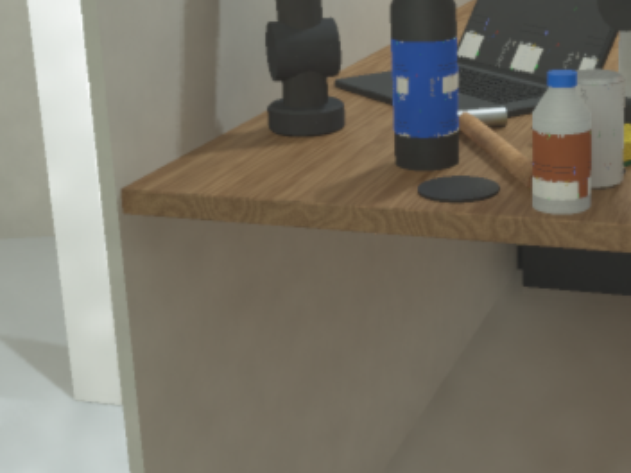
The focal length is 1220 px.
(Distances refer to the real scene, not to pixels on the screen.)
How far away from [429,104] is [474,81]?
0.445m

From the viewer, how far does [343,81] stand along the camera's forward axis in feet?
6.055

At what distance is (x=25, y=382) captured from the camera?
284.4 cm

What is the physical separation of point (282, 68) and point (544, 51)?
0.449 metres

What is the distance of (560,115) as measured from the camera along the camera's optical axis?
1196mm

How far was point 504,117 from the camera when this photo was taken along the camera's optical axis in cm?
156.5

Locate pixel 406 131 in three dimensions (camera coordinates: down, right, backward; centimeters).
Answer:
(-12.0, 10.3, -139.7)

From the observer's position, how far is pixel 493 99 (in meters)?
1.681

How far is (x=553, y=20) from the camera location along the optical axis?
179.0cm

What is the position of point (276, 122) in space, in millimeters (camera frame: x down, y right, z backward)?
(-147, -50, -1587)

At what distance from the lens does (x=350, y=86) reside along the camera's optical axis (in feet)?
5.969

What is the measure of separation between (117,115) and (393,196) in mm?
320

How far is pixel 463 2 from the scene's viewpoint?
8.645 ft

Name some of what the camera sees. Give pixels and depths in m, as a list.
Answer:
- coaster [458, 189]: 1.315 m
- hammer [493, 142]: 1.419 m
